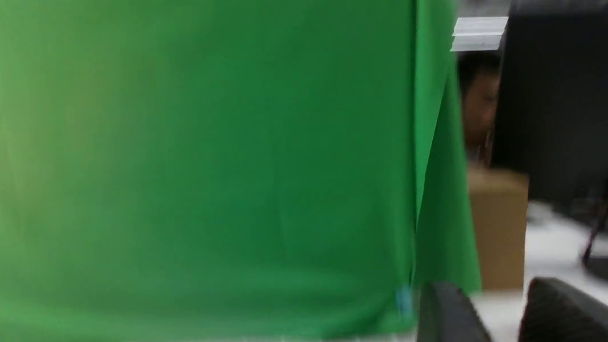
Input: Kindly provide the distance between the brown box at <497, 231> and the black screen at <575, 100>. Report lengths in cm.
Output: 29.9 cm
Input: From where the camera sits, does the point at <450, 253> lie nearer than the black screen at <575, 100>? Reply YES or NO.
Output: YES
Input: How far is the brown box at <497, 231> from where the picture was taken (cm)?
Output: 75.1 cm
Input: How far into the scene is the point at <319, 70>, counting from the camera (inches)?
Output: 22.8 in
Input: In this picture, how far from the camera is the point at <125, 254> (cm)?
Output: 62.3 cm
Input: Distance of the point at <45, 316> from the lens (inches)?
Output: 25.0 in
